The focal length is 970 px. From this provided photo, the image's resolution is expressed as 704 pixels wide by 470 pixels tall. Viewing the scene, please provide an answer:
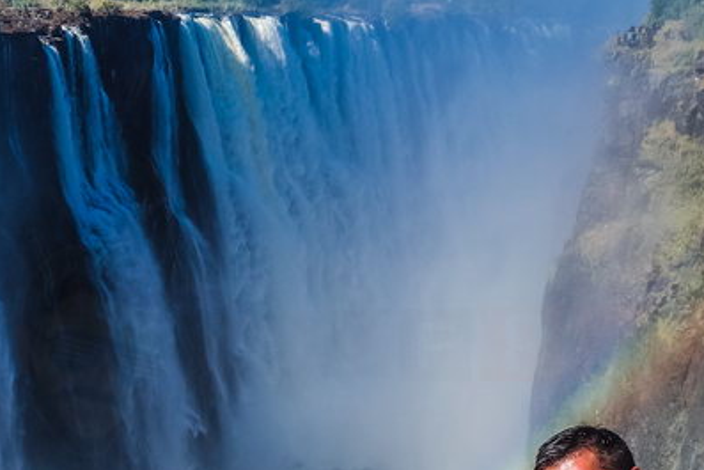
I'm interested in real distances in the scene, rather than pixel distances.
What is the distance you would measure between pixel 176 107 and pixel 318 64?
6987 millimetres

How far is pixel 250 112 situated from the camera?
29026mm

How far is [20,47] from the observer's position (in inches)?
869

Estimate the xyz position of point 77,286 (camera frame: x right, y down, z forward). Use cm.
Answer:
(-679, 123, 2329)

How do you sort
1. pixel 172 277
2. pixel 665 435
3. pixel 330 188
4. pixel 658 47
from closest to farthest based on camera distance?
pixel 665 435 → pixel 658 47 → pixel 172 277 → pixel 330 188

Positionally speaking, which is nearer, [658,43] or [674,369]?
[674,369]

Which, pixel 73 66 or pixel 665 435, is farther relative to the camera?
pixel 73 66

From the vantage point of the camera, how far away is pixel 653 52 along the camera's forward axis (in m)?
20.6

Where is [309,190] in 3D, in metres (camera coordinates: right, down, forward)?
(-1.46, -1.39, 31.79)

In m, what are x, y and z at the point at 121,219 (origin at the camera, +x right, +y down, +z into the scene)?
(-5.87, -0.43, 24.27)

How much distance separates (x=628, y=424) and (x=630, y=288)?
8.40ft

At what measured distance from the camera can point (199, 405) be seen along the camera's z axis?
26.8m

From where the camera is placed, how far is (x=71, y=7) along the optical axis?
28657mm

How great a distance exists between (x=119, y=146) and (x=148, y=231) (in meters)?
2.33

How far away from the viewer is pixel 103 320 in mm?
23788

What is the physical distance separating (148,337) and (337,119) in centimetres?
1138

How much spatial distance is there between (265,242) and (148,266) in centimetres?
577

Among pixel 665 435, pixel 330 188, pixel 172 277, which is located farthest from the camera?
pixel 330 188

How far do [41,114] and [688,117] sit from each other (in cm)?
1376

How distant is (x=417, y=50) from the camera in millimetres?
36746

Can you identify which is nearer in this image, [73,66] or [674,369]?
[674,369]

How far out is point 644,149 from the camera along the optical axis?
19853 mm

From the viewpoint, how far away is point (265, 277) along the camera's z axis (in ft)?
98.4
